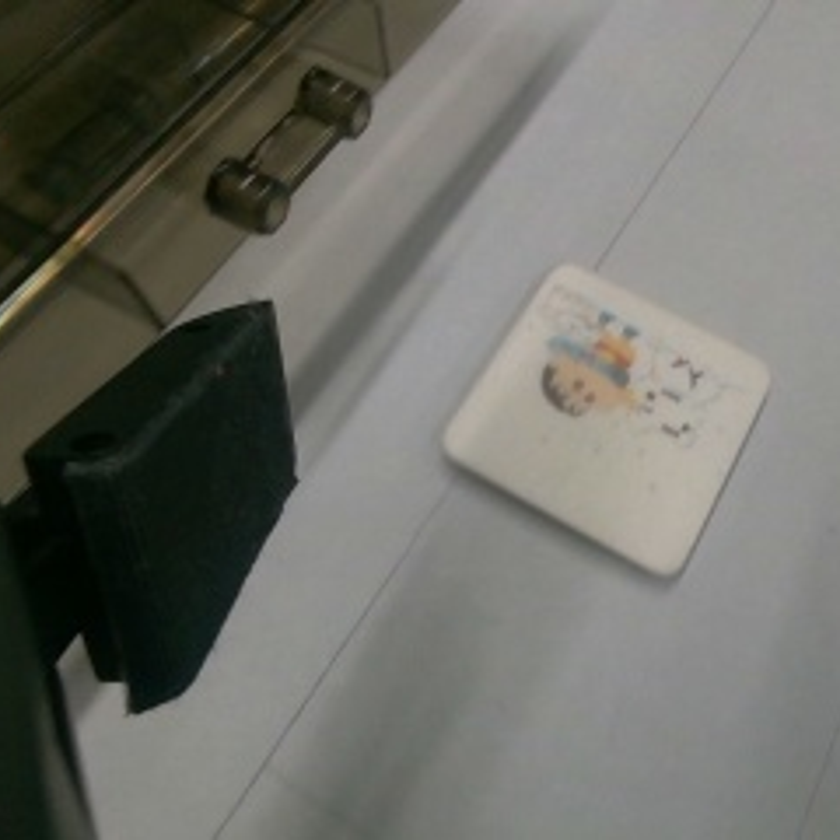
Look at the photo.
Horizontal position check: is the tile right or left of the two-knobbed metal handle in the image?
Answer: Right.
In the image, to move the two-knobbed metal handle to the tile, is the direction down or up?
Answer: Down.
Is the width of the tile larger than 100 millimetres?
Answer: No.
